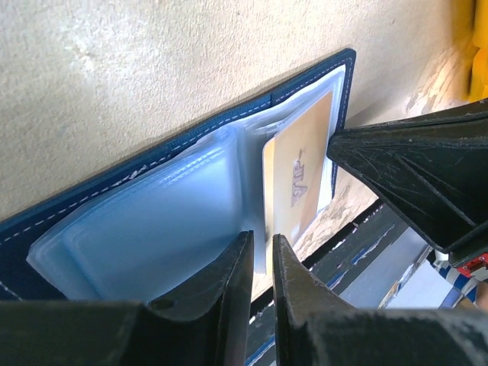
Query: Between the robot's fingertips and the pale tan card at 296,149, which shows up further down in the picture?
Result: The robot's fingertips
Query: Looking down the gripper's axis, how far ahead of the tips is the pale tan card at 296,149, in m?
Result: 0.029
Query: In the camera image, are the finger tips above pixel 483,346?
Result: Yes
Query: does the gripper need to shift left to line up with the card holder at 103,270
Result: Yes
